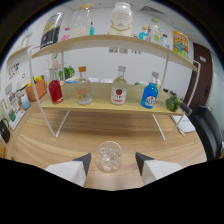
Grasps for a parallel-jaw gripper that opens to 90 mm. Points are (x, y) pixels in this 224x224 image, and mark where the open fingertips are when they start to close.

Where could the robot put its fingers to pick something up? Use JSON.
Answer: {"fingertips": [[93, 158], [123, 161]]}

